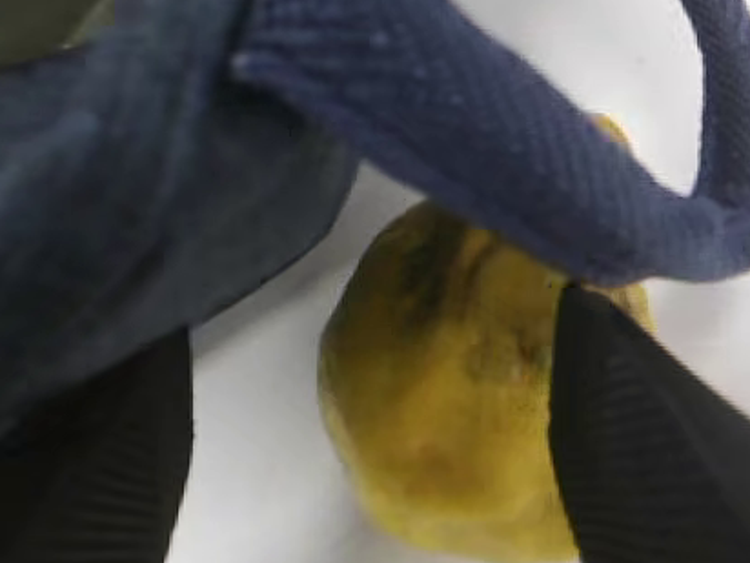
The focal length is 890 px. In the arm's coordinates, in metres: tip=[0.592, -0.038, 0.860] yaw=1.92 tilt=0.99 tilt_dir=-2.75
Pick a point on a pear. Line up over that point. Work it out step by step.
Pear: pixel (459, 392)
Spot straight below the gripper: (382, 440)
Gap right in the picture ≈ 0.014 m
Gap up in the picture ≈ 0.006 m
Picture right, in the arm's axes = (cos(yaw), sin(yaw)) = (cos(1.92), sin(1.92)) = (-0.342, 0.940)
Picture up, in the arm's axes = (-sin(yaw), cos(yaw)) = (-0.940, -0.342)
Move = gap right × picture right + gap up × picture up = 0.014 × (-0.342, 0.940) + 0.006 × (-0.940, -0.342) = (-0.010, 0.011) m
Target = tip + move = (0.592, -0.038) + (-0.010, 0.011) = (0.582, -0.027) m
Distance to move = √((-0.010)² + 0.011²) = 0.015 m
Lined up already (within 0.02 m)? 0.015 < 0.02, so yes
